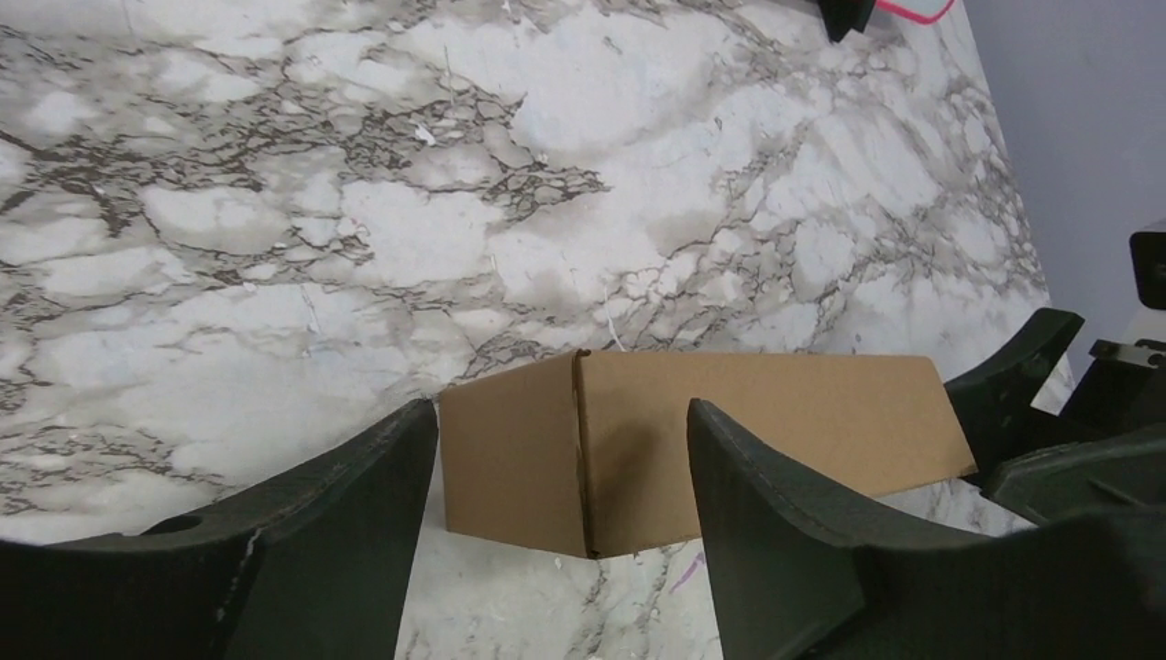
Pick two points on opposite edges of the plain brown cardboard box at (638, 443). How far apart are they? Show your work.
Actual size ≈ 20.2 cm
Edges: (445, 487), (939, 375)
Apparent size = √((939 - 445)² + (487 - 375)²) = 507 px
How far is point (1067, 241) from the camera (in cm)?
61.2
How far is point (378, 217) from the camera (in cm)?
22.2
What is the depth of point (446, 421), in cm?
21.5
